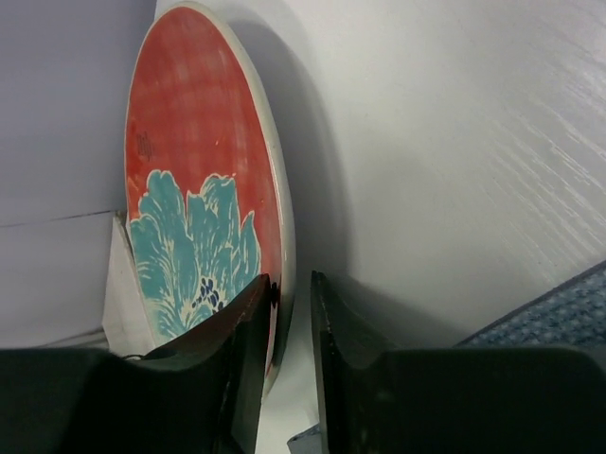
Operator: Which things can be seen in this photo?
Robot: A red plate with a light blue flower design, dark gripper fingers, a pale surface, and part of a dark bluish textured item.
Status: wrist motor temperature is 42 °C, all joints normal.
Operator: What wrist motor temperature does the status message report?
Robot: The wrist motor temperature is reported as 42 °C.
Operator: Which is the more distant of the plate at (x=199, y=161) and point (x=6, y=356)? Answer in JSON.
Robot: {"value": "plate at (x=199, y=161)"}
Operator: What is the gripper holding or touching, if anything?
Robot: The rim of a red plate
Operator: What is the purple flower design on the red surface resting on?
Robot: The flower design is light blue, not purple.
